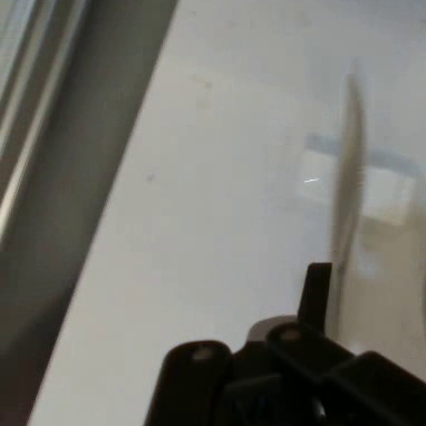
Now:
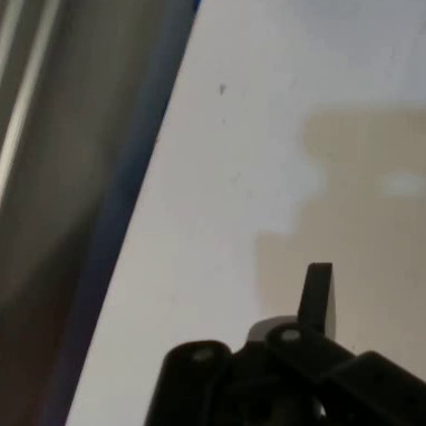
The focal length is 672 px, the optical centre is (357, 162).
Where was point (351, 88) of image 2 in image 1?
[238, 181]
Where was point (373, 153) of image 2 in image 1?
[250, 229]
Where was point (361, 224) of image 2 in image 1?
[240, 282]
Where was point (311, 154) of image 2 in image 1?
[208, 229]
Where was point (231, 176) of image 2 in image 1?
[150, 245]
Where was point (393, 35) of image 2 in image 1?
[267, 143]
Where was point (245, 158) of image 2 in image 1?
[161, 232]
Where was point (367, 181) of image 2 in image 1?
[246, 249]
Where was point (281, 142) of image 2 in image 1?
[187, 220]
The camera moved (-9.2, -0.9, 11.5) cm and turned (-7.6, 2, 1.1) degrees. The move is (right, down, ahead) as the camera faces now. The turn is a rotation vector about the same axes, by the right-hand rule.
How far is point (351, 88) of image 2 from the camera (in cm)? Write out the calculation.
Same point in image 1: (238, 181)
Lens distortion: small
Without the rotation = (238, 181) rotated by (7.6, -2, -1.1) degrees = (213, 94)
Shift in x = 213 - 351 = -138 px
Pixels from centre = 213 - 357 = -144 px
Depth = (focal length * move right - pixels from centre * move ahead) / shift = (672 * (-9.2) - (-144) * 11.5) / (-138) = (-6182.4 - (-1656)) / (-138) = -4526.4 / (-138) = 32.8 cm
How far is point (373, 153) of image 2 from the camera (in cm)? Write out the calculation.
Same point in image 1: (250, 229)
Lens distortion: small
Without the rotation = (250, 229) rotated by (7.6, -2, -1.1) degrees = (227, 142)
Shift in x = 227 - 373 = -146 px
Pixels from centre = 227 - 357 = -130 px
Depth = (focal length * move right - pixels from centre * move ahead) / shift = (672 * (-9.2) - (-130) * 11.5) / (-146) = (-6182.4 - (-1495)) / (-146) = -4687.4 / (-146) = 32.1 cm
